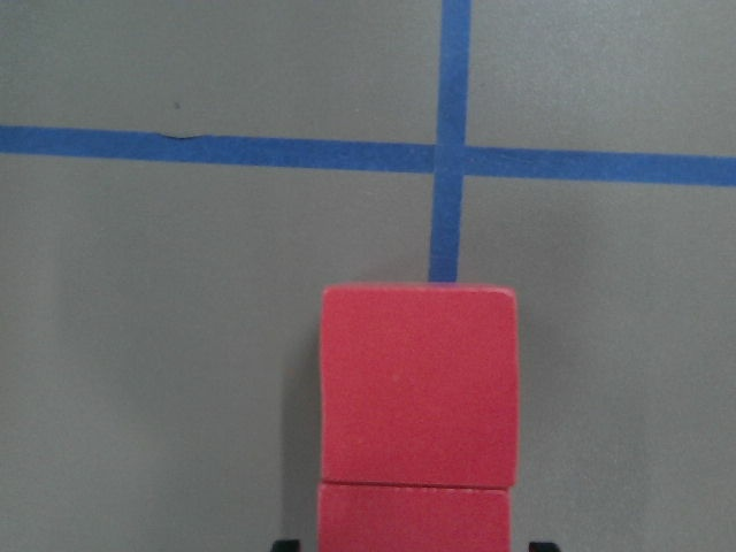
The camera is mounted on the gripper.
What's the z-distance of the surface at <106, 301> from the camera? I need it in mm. Roughly 193 millimetres.
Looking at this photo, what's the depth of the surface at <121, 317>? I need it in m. Maybe 0.192 metres.
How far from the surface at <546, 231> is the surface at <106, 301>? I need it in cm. I get 15.9 centimetres.
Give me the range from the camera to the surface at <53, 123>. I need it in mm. About 193 millimetres.
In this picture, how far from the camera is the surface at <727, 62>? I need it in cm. Depth: 17.8 centimetres.
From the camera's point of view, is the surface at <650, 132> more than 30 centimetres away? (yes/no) No.
